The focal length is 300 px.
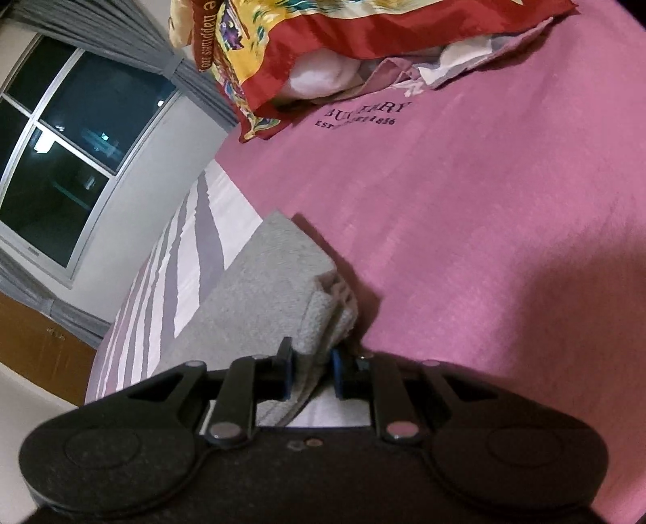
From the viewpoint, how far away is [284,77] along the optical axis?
362mm

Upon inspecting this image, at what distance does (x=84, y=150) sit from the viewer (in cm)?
152.2

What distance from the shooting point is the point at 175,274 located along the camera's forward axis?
0.53 meters

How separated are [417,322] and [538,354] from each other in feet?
0.19

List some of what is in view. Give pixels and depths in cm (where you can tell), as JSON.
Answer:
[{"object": "window", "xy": [69, 152]}, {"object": "pink sheet", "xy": [484, 201], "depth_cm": 13.2}, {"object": "grey pants", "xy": [274, 290]}]

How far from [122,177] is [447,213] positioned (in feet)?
7.34

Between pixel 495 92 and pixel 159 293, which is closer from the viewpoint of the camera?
pixel 495 92

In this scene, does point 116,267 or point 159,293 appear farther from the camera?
point 116,267

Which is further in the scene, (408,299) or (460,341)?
(408,299)

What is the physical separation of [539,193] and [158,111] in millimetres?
2272

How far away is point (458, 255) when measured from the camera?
0.427ft

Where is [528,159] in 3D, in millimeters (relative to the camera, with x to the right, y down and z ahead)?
(112, -62, 121)

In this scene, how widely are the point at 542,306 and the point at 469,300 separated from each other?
0.109ft

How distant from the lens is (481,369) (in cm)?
9.9

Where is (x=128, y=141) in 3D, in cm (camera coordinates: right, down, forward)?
(-132.4, -95.7, 166.1)

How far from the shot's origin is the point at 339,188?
237 millimetres

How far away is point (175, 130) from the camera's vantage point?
5.790 feet

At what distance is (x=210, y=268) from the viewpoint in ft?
1.24
